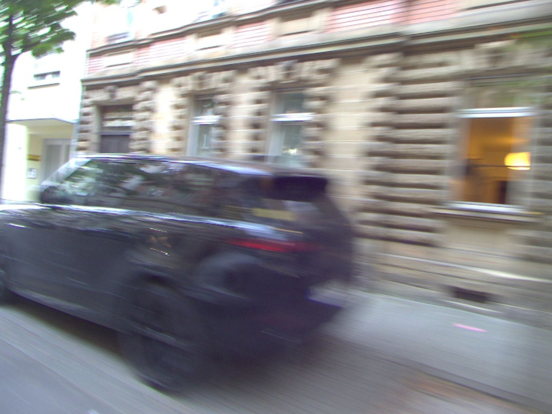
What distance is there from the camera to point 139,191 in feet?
11.5

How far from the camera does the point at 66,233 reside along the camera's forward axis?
3.85 metres

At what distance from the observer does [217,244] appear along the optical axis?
2.89m

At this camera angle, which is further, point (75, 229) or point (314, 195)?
point (75, 229)

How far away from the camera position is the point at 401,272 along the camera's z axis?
20.7 ft

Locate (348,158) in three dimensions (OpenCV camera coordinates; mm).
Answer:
(1292, -818, 6993)

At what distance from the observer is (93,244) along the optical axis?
141 inches

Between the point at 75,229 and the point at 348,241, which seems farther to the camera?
the point at 75,229

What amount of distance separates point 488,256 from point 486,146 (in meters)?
6.34

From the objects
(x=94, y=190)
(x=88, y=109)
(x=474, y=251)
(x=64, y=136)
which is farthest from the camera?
(x=64, y=136)

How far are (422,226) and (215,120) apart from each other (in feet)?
17.4

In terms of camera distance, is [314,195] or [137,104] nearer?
[314,195]

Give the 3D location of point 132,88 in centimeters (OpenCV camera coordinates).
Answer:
(-375, -301, 1111)

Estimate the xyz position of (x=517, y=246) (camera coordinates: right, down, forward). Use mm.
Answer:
(3469, 541, 5381)

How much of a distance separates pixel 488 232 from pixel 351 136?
2755 millimetres

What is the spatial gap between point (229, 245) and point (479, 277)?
4.40 metres

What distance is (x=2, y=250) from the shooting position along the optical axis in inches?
183

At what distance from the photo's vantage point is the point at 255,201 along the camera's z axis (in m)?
2.88

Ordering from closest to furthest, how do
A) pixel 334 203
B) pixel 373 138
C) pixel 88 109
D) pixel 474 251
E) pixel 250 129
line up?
pixel 334 203
pixel 474 251
pixel 373 138
pixel 250 129
pixel 88 109

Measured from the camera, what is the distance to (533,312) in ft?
16.8

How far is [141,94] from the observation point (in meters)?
10.9

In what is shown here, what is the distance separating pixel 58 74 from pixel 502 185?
15.0m

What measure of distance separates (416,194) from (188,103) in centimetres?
587
